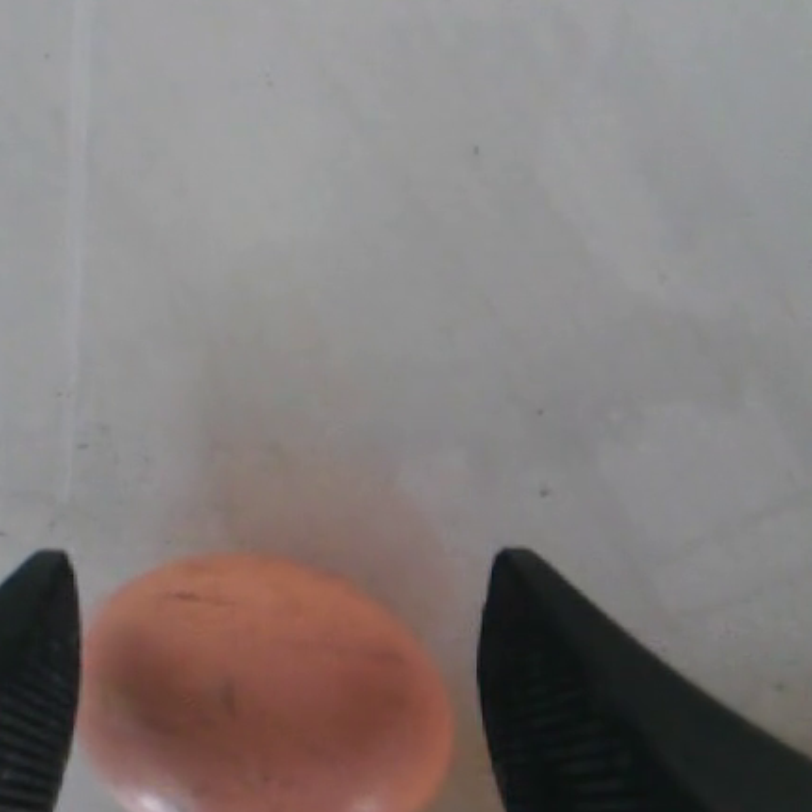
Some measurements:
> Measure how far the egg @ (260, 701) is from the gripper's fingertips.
0.013 metres
